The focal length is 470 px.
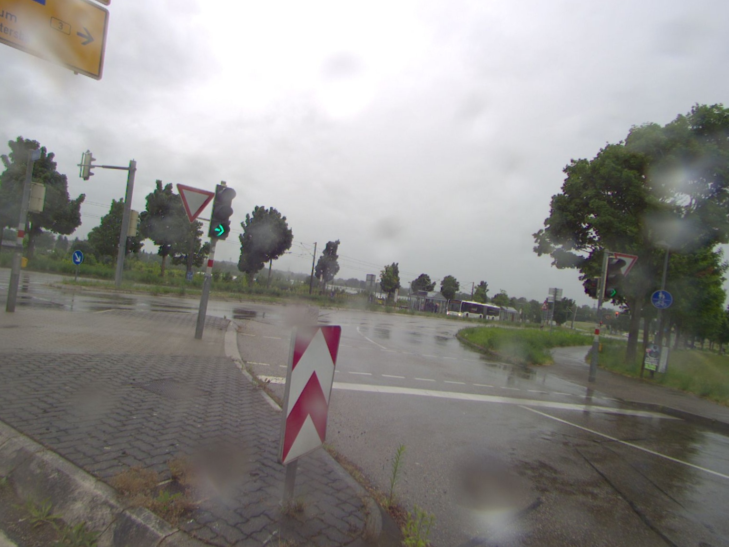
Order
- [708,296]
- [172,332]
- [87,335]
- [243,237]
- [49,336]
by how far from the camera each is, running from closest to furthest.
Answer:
[49,336] < [87,335] < [172,332] < [708,296] < [243,237]

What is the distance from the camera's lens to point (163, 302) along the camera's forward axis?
1847 cm

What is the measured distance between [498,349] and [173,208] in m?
34.7

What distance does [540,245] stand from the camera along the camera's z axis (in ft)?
70.5

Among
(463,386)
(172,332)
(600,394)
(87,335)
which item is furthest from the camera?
(600,394)

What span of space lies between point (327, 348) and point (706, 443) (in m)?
7.85

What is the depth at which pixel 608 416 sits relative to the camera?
885 centimetres

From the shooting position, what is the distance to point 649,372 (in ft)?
60.3

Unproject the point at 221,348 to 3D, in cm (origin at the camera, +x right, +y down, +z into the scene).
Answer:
(-294, 148, 941)

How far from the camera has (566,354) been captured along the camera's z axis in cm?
2359

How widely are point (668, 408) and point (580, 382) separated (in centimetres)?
303

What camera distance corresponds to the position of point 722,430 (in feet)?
31.2

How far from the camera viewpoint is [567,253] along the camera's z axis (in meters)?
20.6

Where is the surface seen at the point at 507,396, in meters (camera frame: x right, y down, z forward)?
(2.77, 2.30, 9.24)

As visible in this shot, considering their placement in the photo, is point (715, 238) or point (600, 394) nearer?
point (600, 394)

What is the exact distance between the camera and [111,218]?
5413cm

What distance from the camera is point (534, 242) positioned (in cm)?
2173

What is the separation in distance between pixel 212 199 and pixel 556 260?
1642 cm

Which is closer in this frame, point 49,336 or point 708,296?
point 49,336

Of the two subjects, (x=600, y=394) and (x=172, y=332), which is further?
(x=600, y=394)

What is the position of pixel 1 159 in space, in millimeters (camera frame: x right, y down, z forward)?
(-28379, -8532, 35349)

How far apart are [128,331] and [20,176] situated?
3447 cm

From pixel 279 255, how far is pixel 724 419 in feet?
151
